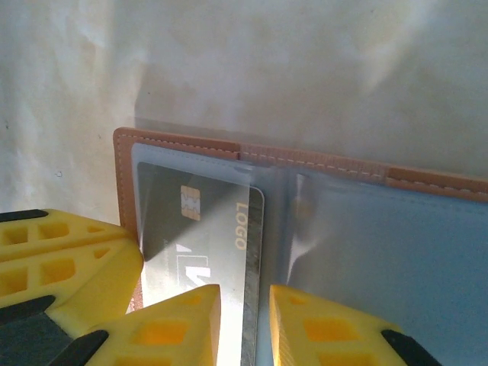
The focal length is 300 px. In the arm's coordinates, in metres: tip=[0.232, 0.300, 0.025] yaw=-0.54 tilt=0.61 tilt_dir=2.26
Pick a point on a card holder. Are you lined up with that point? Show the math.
Card holder: at (385, 240)
Spot straight below the gripper: (257, 288)
Offset right in the picture ≈ 0.036 m
Offset up in the picture ≈ 0.024 m
Picture right, in the arm's axes = (cos(yaw), sin(yaw)) = (cos(-0.54), sin(-0.54)) = (0.858, -0.514)
Picture up, in the arm's axes = (-sin(yaw), cos(yaw)) = (0.514, 0.858)
Move = offset right × picture right + offset up × picture up = 0.036 × (0.858, -0.514) + 0.024 × (0.514, 0.858) = (0.043, 0.002) m
Target = tip + move = (0.232, 0.300) + (0.043, 0.002) = (0.275, 0.302) m
Distance to move = √(0.043² + 0.002²) = 0.043 m
Lined up (within 0.02 m)? 0.043 ≥ 0.02, so no
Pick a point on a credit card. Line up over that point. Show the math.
Credit card: at (202, 221)
Spot straight below the gripper: (257, 288)
Offset right in the picture ≈ -0.021 m
Offset up in the picture ≈ 0.019 m
Picture right, in the arm's axes = (cos(yaw), sin(yaw)) = (cos(-0.54), sin(-0.54)) = (0.858, -0.514)
Picture up, in the arm's axes = (-sin(yaw), cos(yaw)) = (0.514, 0.858)
Move = offset right × picture right + offset up × picture up = -0.021 × (0.858, -0.514) + 0.019 × (0.514, 0.858) = (-0.008, 0.027) m
Target = tip + move = (0.232, 0.300) + (-0.008, 0.027) = (0.224, 0.327) m
Distance to move = √((-0.008)² + 0.027²) = 0.028 m
Lined up before the move (within 0.02 m)? 0.028 ≥ 0.02, so no
